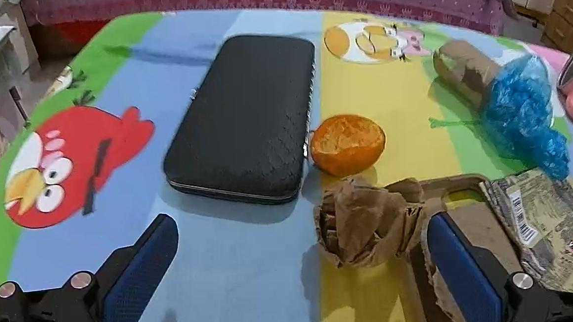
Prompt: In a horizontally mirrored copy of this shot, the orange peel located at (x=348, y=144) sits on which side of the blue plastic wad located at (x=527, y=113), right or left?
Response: right

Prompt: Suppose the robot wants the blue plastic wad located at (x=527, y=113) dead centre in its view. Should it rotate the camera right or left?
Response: right

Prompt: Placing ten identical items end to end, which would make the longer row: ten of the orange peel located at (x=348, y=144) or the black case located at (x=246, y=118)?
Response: the black case

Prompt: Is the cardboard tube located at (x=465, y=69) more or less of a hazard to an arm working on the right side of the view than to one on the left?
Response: more

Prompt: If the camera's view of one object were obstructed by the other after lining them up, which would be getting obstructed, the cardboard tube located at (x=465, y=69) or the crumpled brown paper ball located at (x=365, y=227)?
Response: the cardboard tube

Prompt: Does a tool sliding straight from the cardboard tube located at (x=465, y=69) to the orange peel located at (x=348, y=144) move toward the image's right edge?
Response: no

